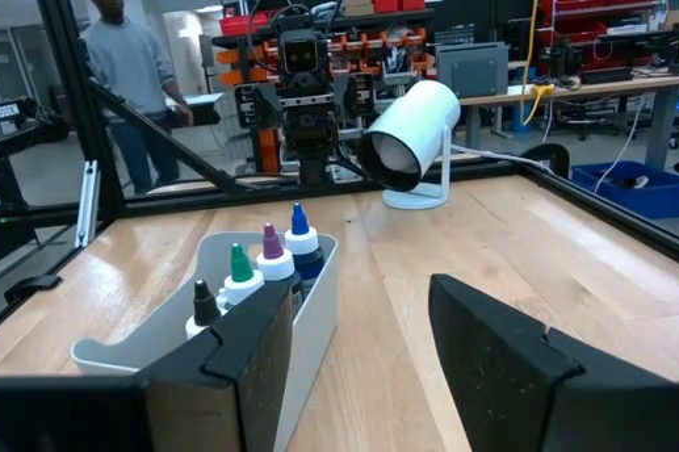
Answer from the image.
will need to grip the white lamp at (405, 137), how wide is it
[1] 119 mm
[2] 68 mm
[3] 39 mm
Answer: [1]
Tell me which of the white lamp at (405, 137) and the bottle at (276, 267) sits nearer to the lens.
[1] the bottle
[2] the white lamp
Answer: [1]
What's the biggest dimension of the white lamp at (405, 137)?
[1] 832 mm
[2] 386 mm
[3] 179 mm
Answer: [3]
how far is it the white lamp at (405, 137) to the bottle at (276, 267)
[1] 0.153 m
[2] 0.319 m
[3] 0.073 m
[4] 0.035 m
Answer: [2]
